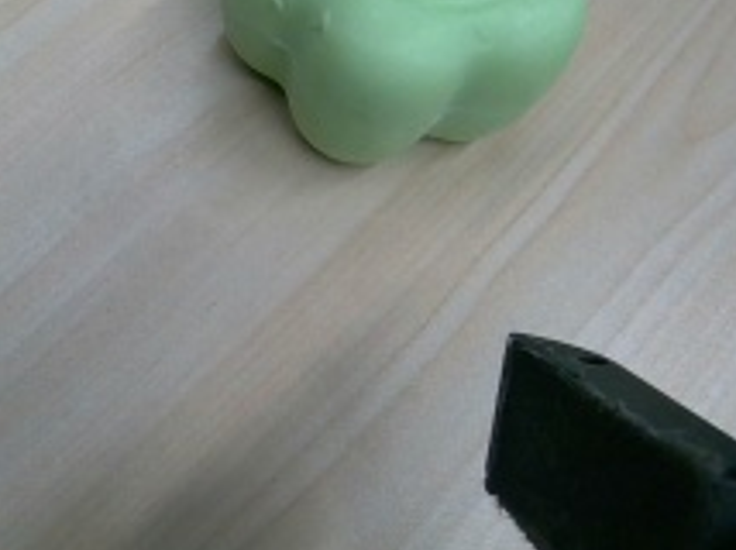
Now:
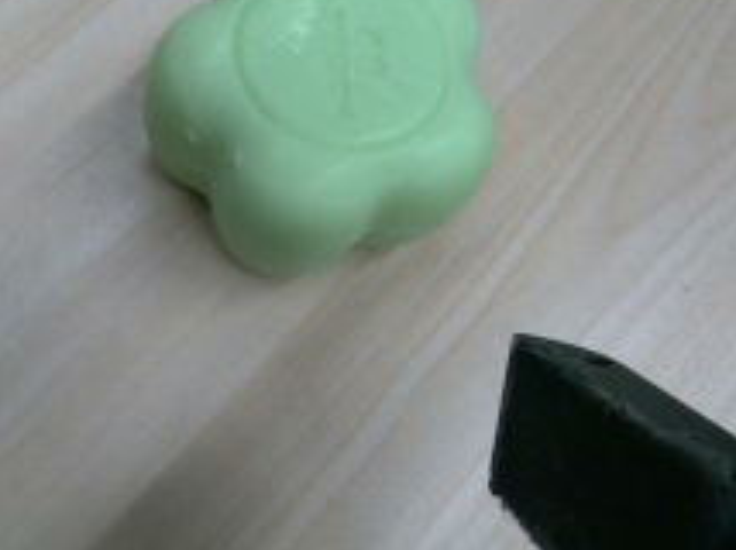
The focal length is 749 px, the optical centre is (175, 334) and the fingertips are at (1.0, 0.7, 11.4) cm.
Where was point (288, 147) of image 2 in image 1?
[379, 6]
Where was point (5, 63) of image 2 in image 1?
out of view
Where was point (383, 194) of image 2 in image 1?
[472, 63]
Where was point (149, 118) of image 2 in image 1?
out of view
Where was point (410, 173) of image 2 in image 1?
[502, 39]
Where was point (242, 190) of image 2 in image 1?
[329, 54]
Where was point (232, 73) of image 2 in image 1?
out of view
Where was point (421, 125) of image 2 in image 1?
out of view
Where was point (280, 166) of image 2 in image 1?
[371, 26]
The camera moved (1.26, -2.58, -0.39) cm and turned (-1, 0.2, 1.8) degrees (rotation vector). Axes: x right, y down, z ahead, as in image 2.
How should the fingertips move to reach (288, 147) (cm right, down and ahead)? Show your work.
Same point in image 1: (379, 6)
Lens distortion: small
With the camera's turn undone = (379, 6) rotated by (1, -0.2, -1.8) degrees = (367, -16)
Disparity in y = -16 - 147 = -163 px
Pixels from centre = -16 - 334 = -350 px
Depth = (focal length × move down - pixels from centre × move ahead) / disparity = (749 × (-2.58) - (-350) × (-0.39)) / (-163) = (-1932.42 - 136.5) / (-163) = -2068.92 / (-163) = 12.7 cm
Right of the camera = (x - centre x) × depth / focal length = (288 - 175) × 12.7 / 749 = 1.9 cm
Down from the camera = (y - centre y) × depth / focal length = (147 - 334) × 12.7 / 749 = -3.2 cm
From the fingertips = (right, down, depth) - fingertips = (1.9, -3.2, 12.7) - (1.0, 0.7, 11.4) = (0.9, -3.9, 1.3) cm
Between the fingers? no
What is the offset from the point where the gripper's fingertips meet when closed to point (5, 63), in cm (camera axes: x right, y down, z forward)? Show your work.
Same point in image 1: out of view, so can't triangulate
Depth ≈ 16.6 cm
Right of the camera = (x - centre x) × depth / focal length = (5 - 175) × 16.6 / 749 = -3.8 cm
Down from the camera = (y - centre y) × depth / focal length = (63 - 334) × 16.6 / 749 = -6.0 cm
From the fingertips = (right, down, depth) - fingertips = (-3.8, -6.0, 16.6) - (1.0, 0.7, 11.4) = (-4.8, -6.7, 5.2) cm
Between the fingers? no
